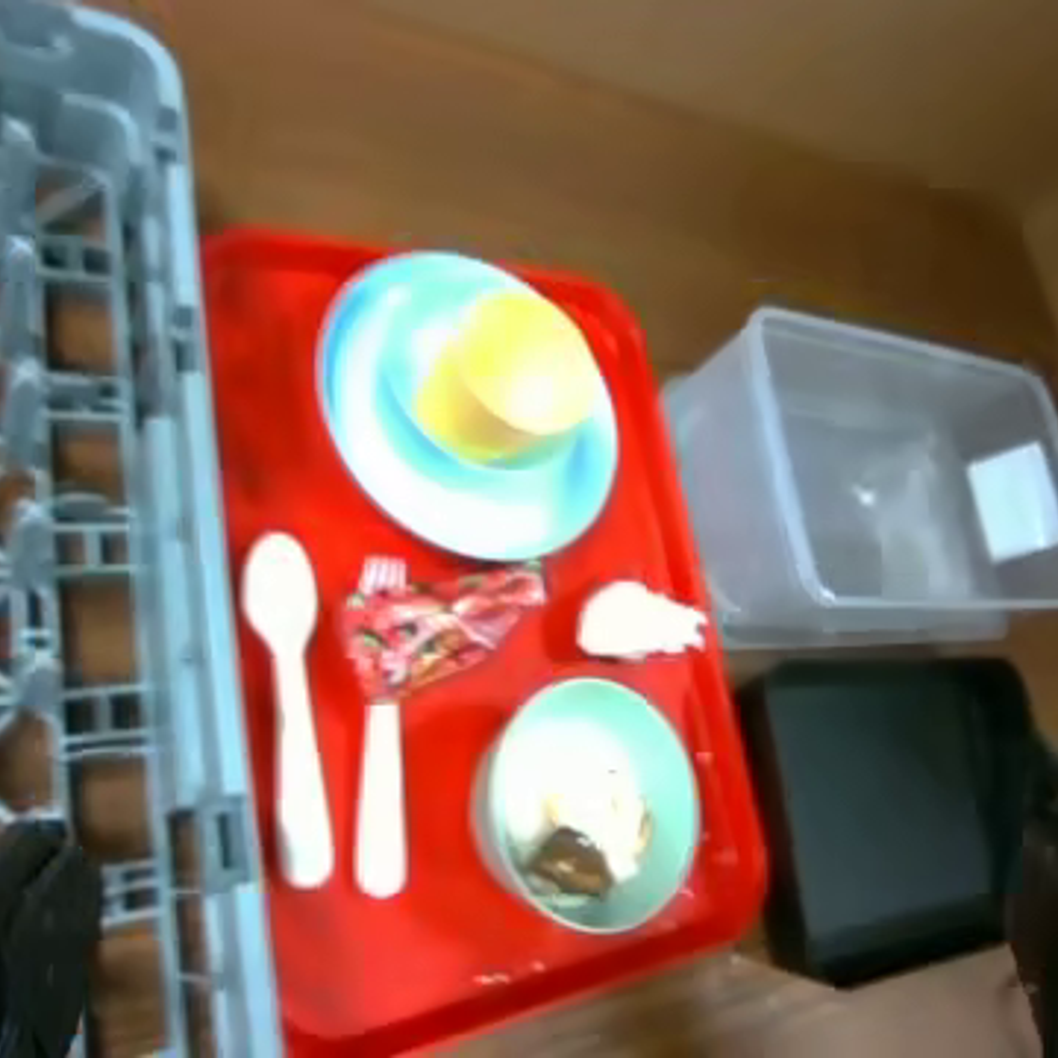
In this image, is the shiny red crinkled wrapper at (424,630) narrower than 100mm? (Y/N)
Y
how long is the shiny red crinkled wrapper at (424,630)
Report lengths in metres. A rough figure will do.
0.09m
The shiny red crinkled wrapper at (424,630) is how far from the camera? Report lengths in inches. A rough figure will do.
19in
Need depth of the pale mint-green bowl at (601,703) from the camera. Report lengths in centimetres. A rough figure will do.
51cm
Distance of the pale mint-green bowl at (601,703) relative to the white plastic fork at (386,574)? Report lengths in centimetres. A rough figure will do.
13cm
